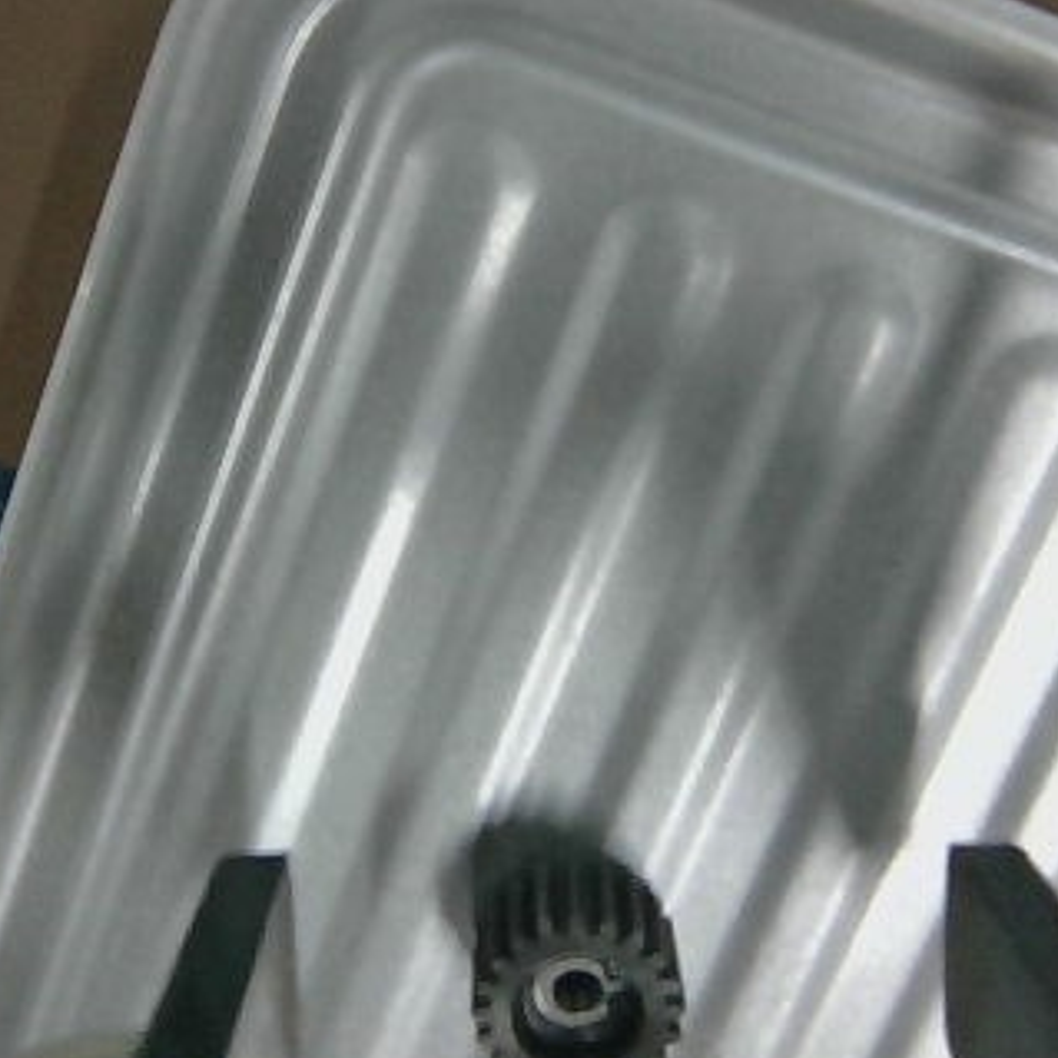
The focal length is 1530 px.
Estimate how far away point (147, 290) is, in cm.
14.3
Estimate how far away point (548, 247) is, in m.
0.149
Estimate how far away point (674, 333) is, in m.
0.150
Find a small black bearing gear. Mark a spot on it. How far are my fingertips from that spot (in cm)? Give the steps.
Where the fingertips would meet: pixel (617, 930), depth ≈ 16.0 cm
Small black bearing gear: pixel (578, 996), depth ≈ 15.6 cm
Forward = object depth - fingertip depth = 15.6 - 16.0 = -0.4 cm
Right of the fingertips ≈ -0.4 cm
Down from the fingertips ≈ 0.5 cm
Total distance = √(forward² + right² + down²) = √((-0.4)² + (-0.4)² + 0.5²) = 0.8 cm
